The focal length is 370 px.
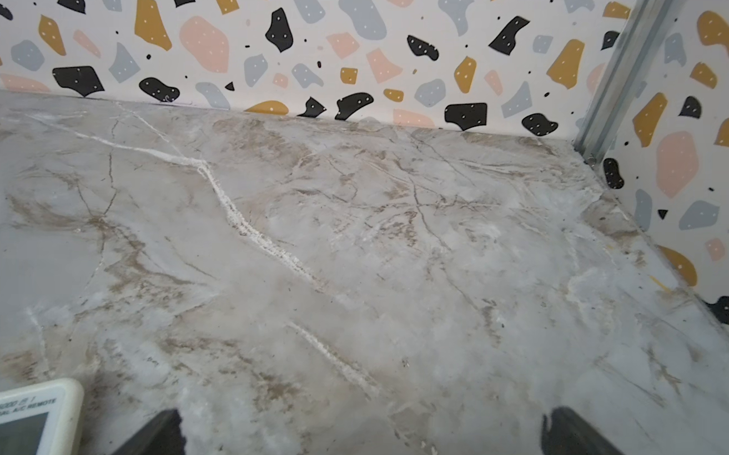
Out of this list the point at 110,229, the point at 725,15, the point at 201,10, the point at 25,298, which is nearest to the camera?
the point at 25,298

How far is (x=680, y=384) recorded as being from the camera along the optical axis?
23.0 cm

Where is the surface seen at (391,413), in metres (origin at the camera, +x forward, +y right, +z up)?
(0.204, 0.014, -0.093)

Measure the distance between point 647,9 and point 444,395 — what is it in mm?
434

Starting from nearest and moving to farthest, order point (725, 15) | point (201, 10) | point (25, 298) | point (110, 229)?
point (25, 298)
point (110, 229)
point (725, 15)
point (201, 10)

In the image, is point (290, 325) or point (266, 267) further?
point (266, 267)

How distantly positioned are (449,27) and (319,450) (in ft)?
1.373

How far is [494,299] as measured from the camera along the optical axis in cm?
26.7

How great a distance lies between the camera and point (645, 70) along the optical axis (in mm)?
419

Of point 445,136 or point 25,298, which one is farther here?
point 445,136

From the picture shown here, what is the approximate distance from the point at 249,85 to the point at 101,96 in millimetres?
197

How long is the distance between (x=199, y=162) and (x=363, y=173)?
0.161 metres

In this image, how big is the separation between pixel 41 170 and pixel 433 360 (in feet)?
1.210

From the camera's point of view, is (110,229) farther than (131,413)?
Yes

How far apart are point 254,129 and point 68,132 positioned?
18.3 centimetres

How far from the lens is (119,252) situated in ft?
0.886

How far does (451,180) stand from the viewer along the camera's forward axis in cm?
37.8

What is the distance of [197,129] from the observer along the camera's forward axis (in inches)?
16.16

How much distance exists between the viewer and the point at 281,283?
0.262m

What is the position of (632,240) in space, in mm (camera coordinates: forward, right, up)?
(330, 236, -10)

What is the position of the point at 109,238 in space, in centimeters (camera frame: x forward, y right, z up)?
(27.9, -18.9, -0.7)

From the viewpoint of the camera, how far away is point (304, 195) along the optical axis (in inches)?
13.34

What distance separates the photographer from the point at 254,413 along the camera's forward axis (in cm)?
19.8
